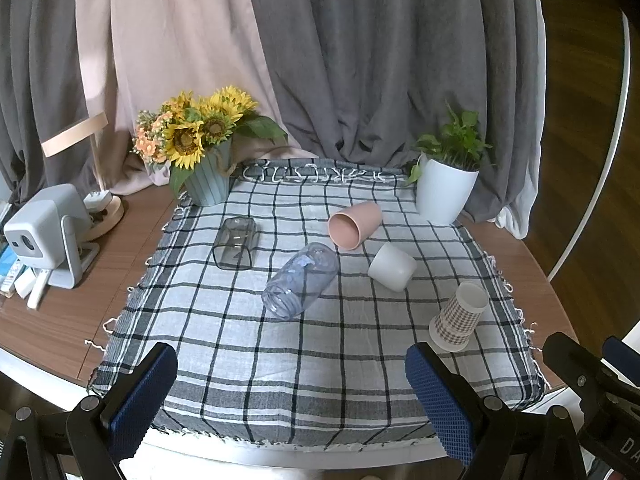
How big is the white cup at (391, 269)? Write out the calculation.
True size ≈ 6.4 cm
Edges: (382, 285), (403, 251)
Size in the image = √((403 − 382)² + (285 − 251)²) = 40 px
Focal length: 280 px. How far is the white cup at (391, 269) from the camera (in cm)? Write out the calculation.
Distance = focal length × true size ÷ size in the image = 280 × 6.4 ÷ 40 = 44.8 cm
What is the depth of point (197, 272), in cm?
48.3
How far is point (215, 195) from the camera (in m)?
0.631
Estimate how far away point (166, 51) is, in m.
0.463
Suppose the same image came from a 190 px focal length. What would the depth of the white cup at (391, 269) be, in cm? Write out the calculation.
Distance = focal length × true size ÷ size in the image = 190 × 6.4 ÷ 40 = 30.4 cm
